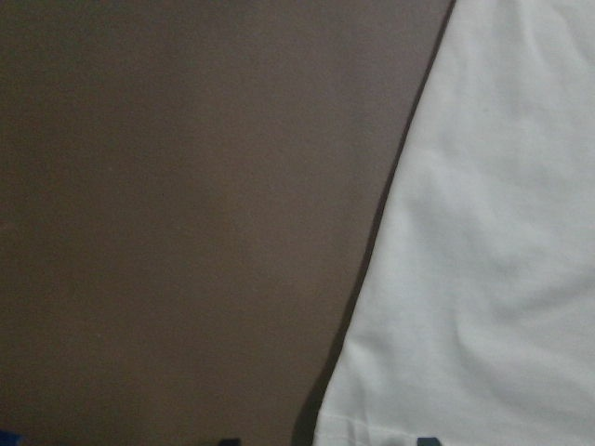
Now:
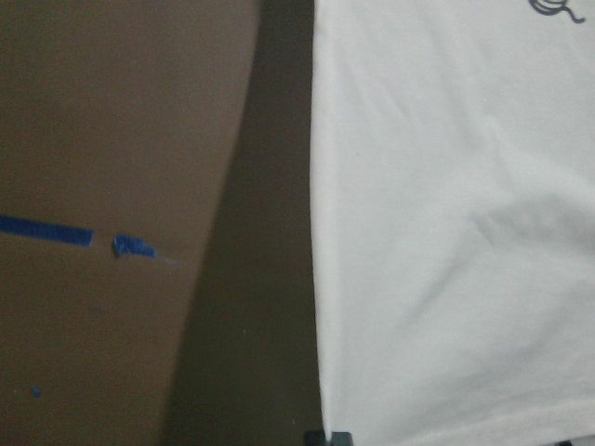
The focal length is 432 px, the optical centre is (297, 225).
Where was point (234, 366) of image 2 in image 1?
out of view
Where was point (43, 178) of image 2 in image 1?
out of view
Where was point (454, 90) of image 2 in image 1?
out of view
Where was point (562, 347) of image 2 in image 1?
out of view
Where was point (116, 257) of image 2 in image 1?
out of view
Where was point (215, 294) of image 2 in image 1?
out of view
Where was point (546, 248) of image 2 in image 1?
out of view
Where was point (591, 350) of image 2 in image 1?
out of view
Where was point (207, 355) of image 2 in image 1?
out of view
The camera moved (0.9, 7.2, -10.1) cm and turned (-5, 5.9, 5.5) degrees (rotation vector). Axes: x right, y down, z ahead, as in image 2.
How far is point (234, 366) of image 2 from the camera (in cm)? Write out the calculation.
Match in image 1: out of view, so can't triangulate
Depth ≈ 27.1 cm
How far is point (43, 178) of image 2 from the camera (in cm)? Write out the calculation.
Match in image 1: out of view, so can't triangulate
Depth ≈ 24.8 cm
